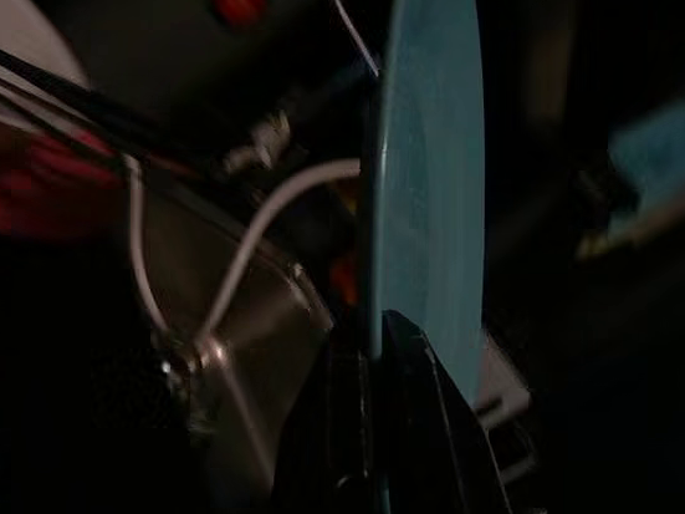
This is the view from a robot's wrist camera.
Q1. Distance of the spot at (249, 406) from the lens?
A1. 696 millimeters

Q2. Distance of the spot at (386, 331) from the lens?
A2. 94 millimeters

Q3. Distance of the spot at (372, 360) from the lens?
A3. 90 millimeters

Q4. Distance of the spot at (443, 286) from the lens?
A4. 218 millimeters

Q5. Distance of the spot at (381, 335) from the lens?
A5. 91 millimeters

Q6. Distance of the spot at (444, 392) from the lens?
A6. 79 millimeters

Q7. What is the distance between the camera and the spot at (390, 37)?
A7. 99 millimeters

Q8. The spot at (386, 331) is how far from the spot at (444, 392)?
A8. 18 millimeters

